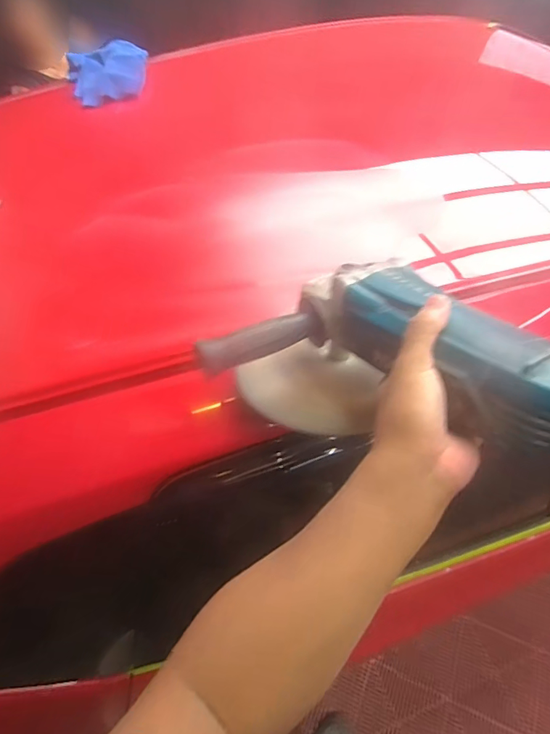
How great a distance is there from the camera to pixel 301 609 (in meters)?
0.290

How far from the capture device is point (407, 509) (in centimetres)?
29.9

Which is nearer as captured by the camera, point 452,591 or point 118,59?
point 118,59

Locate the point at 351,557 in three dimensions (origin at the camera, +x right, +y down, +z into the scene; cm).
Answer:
(5.1, 12.7, 29.6)

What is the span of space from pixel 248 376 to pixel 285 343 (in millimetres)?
90

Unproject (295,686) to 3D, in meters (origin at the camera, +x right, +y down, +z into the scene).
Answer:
(0.014, 0.217, 0.300)

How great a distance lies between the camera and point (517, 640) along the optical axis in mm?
1627

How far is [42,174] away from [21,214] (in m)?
0.093

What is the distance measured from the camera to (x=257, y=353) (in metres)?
0.393

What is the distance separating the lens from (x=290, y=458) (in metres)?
0.600

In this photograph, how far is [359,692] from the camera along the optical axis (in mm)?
1583

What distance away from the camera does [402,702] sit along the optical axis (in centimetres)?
157.6

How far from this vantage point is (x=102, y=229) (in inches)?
30.56

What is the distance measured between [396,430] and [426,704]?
178.1 centimetres

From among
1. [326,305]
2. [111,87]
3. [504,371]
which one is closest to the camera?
[504,371]

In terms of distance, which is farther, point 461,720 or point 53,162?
point 461,720

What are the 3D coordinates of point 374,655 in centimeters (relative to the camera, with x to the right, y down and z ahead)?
(36.5, 105.7, 162.1)

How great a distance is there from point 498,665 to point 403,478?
180.5cm

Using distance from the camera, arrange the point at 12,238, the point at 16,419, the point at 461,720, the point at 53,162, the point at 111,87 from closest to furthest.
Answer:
the point at 16,419, the point at 12,238, the point at 53,162, the point at 111,87, the point at 461,720

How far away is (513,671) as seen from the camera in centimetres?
160.1

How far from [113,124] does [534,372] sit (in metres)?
0.943

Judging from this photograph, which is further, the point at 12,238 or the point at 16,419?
the point at 12,238

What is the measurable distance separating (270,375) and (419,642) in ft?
5.350
